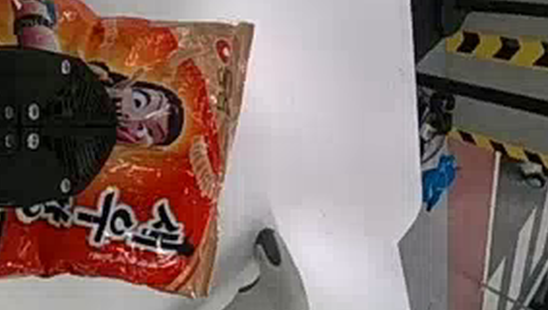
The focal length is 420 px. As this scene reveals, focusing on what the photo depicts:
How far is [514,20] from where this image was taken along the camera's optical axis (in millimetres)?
2242

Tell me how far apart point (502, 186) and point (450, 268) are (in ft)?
3.366

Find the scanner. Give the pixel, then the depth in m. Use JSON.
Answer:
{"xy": [264, 303], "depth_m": 0.411}

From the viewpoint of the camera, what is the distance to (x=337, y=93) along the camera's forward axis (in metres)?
0.470

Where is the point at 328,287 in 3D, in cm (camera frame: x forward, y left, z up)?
(61.8, -7.6, -18.8)

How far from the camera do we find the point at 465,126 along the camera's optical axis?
257.0 centimetres

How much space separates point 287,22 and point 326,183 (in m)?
0.212

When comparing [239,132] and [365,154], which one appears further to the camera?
[365,154]

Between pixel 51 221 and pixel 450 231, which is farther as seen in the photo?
pixel 450 231

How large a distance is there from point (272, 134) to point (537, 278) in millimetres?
9239

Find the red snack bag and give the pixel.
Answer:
[167, 177]

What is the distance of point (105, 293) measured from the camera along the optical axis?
343 millimetres

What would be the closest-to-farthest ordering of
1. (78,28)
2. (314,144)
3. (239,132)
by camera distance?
1. (78,28)
2. (239,132)
3. (314,144)

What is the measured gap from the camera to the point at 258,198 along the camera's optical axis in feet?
1.431

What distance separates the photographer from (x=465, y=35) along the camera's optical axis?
89.54 inches

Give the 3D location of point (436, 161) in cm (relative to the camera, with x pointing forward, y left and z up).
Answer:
(264.6, -99.3, -3.8)

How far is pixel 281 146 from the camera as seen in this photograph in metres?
0.432

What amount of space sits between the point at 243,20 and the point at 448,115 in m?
2.408

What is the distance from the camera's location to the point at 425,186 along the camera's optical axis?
268.0cm
